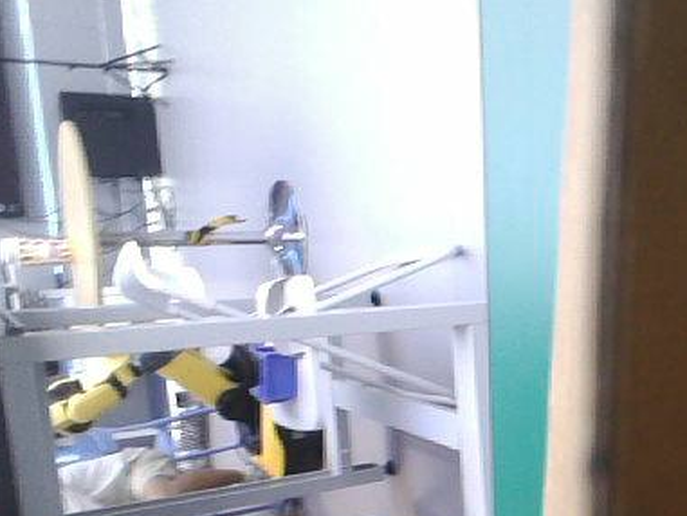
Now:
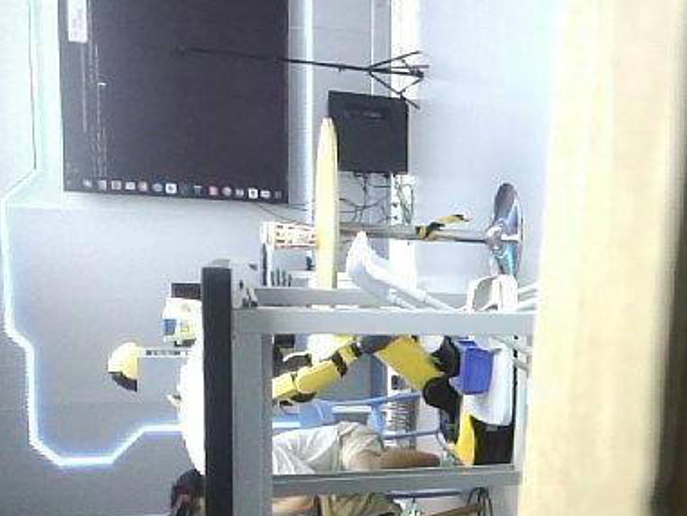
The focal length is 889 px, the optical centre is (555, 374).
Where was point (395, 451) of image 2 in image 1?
[192, 473]
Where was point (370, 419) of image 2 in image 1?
[158, 442]
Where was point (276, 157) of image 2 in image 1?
[5, 167]
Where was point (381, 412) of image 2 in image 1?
[168, 433]
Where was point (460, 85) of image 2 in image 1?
[213, 81]
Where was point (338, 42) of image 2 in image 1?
[63, 39]
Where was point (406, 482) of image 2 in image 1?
[210, 503]
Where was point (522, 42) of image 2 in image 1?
[277, 29]
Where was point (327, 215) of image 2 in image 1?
[80, 226]
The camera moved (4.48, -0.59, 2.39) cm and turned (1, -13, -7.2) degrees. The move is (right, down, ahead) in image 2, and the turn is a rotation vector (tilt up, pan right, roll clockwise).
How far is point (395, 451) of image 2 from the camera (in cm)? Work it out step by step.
Same point in image 1: (192, 473)
Lens distortion: small
Without the rotation = (192, 473) rotated by (-1, 13, 7.2) degrees = (400, 451)
Shift in x = 400 - 395 = 5 px, too small to triangulate
Depth ~ 479.7 cm
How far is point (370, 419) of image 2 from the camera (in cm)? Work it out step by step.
Same point in image 1: (158, 442)
Lens distortion: small
Without the rotation = (158, 442) rotated by (-1, 13, 7.2) degrees = (375, 418)
Shift in x = 375 - 370 = 5 px, too small to triangulate
Depth ~ 523.5 cm
